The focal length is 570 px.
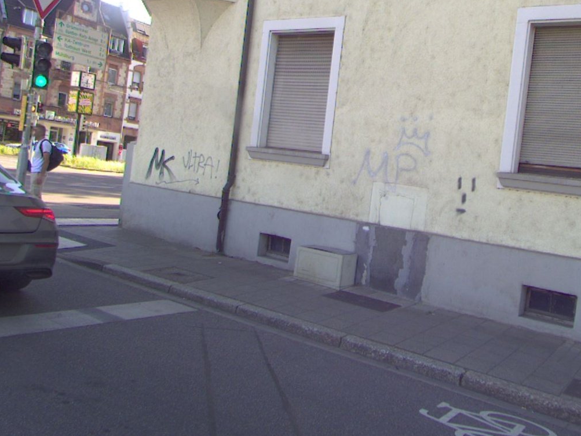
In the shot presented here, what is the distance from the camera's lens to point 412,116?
24.0 feet

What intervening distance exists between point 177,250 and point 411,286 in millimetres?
4034

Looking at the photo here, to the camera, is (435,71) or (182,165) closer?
(435,71)

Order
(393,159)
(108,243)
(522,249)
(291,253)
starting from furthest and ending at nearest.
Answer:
(108,243) > (291,253) > (393,159) > (522,249)

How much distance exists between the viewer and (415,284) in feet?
23.6

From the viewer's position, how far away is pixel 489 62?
21.8 ft

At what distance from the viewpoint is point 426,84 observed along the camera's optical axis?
7.15m

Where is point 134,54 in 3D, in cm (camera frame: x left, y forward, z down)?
(1815, 6909, -1859)

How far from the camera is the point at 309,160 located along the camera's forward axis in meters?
8.20

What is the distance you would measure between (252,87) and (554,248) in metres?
5.11

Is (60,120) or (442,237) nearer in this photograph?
(442,237)

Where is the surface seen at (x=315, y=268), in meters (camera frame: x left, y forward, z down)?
(-0.34, 7.65, 0.65)

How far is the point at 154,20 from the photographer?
10.5m

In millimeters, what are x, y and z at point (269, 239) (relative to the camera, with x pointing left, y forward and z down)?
(299, 8942, 306)

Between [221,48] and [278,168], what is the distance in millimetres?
2298

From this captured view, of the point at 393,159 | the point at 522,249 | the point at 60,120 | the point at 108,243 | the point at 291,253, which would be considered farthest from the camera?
the point at 60,120

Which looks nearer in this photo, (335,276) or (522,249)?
(522,249)

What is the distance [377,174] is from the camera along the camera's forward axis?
760 cm

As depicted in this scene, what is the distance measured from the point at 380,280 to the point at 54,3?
25.2 ft

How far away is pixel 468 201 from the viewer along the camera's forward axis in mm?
6823

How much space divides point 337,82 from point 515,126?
265cm

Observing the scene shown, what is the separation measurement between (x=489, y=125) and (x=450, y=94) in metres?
0.65

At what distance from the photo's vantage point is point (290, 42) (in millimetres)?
8797
